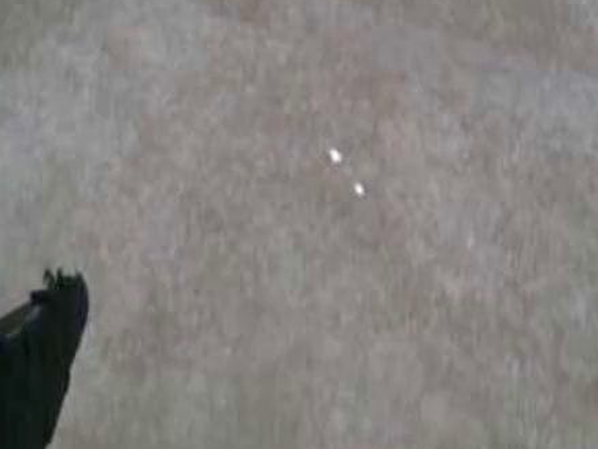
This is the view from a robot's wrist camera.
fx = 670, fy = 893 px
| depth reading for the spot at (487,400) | 40.2 cm. |
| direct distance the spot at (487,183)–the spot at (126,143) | 26.4 cm. |
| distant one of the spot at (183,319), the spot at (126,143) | The spot at (126,143). |
